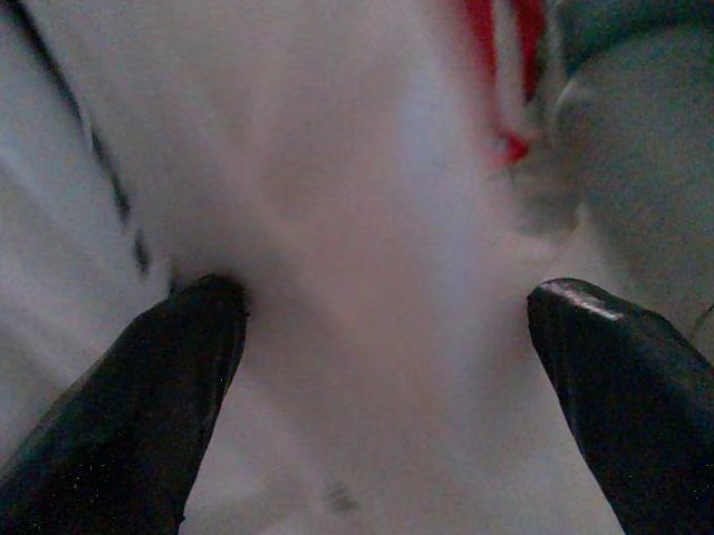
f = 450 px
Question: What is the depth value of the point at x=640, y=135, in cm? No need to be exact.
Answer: roughly 58 cm

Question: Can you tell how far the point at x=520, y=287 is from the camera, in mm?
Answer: roughly 96 mm

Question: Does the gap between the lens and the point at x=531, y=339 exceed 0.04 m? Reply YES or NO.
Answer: YES

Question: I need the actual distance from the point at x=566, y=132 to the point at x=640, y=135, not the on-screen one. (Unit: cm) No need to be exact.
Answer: roughly 16 cm

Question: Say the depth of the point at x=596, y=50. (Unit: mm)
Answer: roughly 747 mm

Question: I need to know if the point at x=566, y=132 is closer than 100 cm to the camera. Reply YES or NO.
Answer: YES

